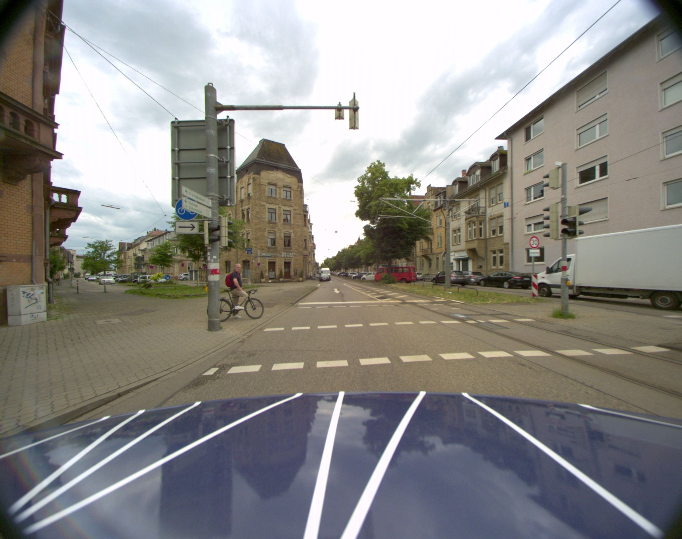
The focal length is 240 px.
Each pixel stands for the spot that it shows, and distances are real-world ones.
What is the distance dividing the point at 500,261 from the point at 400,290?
577 inches

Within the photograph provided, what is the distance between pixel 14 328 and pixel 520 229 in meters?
31.7

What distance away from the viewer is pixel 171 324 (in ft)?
24.1

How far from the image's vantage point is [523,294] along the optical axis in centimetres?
1681

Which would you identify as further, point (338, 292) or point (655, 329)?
point (338, 292)

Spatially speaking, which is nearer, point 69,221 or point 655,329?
point 655,329

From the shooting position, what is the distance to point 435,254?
132 feet

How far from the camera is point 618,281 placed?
31.6 feet

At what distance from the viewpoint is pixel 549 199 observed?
20452 millimetres

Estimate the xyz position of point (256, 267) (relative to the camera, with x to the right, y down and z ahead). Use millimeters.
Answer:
(-11716, -623, 32809)

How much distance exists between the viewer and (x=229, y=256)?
37368 mm

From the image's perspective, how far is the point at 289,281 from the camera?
115 ft

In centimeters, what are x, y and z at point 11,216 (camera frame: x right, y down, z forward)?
(-895, -150, 648)

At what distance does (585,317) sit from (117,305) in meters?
18.8

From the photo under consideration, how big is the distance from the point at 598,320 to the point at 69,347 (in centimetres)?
1392

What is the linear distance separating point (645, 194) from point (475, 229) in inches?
599

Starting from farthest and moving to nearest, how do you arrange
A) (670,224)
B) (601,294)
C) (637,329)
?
1. (670,224)
2. (601,294)
3. (637,329)

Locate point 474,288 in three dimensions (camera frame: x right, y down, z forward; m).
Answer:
(12.92, 1.54, 23.49)

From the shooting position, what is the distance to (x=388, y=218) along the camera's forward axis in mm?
21301

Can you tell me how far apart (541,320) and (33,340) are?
13.7 metres

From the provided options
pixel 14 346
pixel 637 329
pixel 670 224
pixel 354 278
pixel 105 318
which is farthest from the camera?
pixel 354 278

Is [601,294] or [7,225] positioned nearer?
[7,225]

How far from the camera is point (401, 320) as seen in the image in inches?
319
